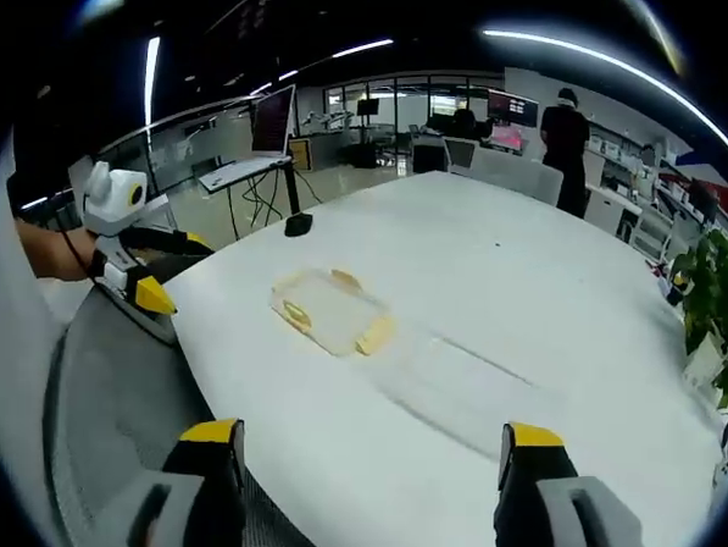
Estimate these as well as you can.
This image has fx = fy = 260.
Depth estimate for the point at (226, 352), please.
about 30cm
Depth reading at the point at (401, 97)?
about 411cm
Less than 10cm from the camera: is that where the point at (466, 358) is?
no
depth of the point at (201, 313)
about 37cm
Which is nearest the camera out of the point at (557, 303) and the point at (285, 253)?
the point at (557, 303)
Where along the depth axis is the point at (546, 293), counting from the camera?
about 37cm
how far away is the point at (466, 358) from the point at (226, 352)
about 31cm
